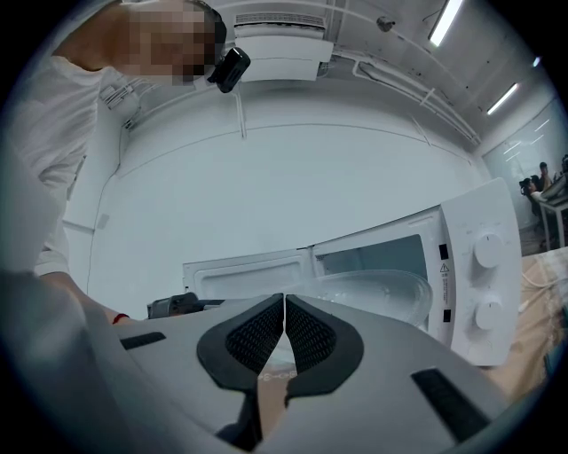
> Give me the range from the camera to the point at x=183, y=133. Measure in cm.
101.5 centimetres
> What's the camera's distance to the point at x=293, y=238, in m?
0.826 metres
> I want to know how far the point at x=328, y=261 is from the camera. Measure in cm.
42.1 centimetres
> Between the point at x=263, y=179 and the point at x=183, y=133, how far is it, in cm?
109.9 centimetres
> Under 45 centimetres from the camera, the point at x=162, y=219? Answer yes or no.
no
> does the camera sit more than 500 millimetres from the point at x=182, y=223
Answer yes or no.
yes
